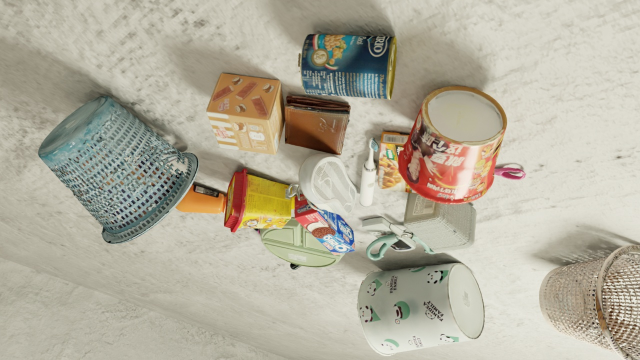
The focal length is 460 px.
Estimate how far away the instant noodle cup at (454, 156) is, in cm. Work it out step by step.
Endpoints: (452, 86), (452, 203)
Real size ≈ 16.0 cm
Size in the image = 203 - 86 = 117 px
Depth = focal length · real size / size in the image = 460 · 16.0 / 117 = 62.9 cm
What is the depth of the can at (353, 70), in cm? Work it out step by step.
Endpoints: (298, 62), (395, 66)
Real size ≈ 12.1 cm
Size in the image = √((395 - 298)² + (66 - 62)²) = 97 px
Depth = focal length · real size / size in the image = 460 · 12.1 / 97 = 57.4 cm
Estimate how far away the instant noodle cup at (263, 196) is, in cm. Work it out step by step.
Endpoints: (226, 201), (294, 201)
Real size ≈ 14.2 cm
Size in the image = 294 - 226 = 68 px
Depth = focal length · real size / size in the image = 460 · 14.2 / 68 = 96.1 cm
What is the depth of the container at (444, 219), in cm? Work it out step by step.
Endpoints: (403, 222), (475, 222)
Real size ≈ 13.6 cm
Size in the image = 475 - 403 = 72 px
Depth = focal length · real size / size in the image = 460 · 13.6 / 72 = 86.9 cm
